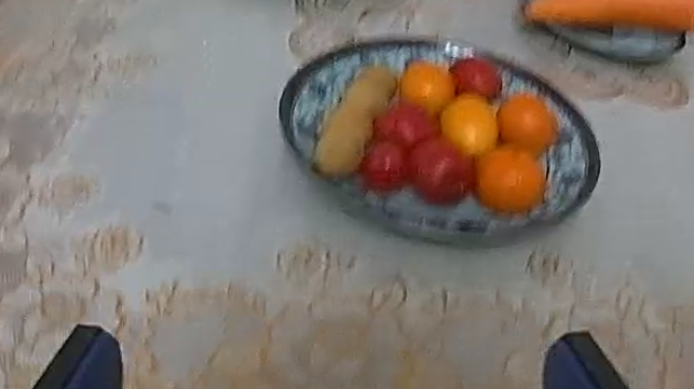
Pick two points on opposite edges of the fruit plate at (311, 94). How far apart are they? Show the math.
True span ≈ 17.4 cm
Edges: (279, 107), (598, 174)
Apparent span = √((598 - 279)² + (174 - 107)²) = 326 px
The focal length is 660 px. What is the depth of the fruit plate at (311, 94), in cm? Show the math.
Depth = focal length · true span / apparent span = 660 · 17.4 / 326 = 35.2 cm
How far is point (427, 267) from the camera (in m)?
0.293
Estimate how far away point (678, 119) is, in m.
0.416
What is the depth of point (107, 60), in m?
0.405
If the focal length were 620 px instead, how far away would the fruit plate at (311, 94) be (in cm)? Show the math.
Depth = focal length · true span / apparent span = 620 · 17.4 / 326 = 33.1 cm
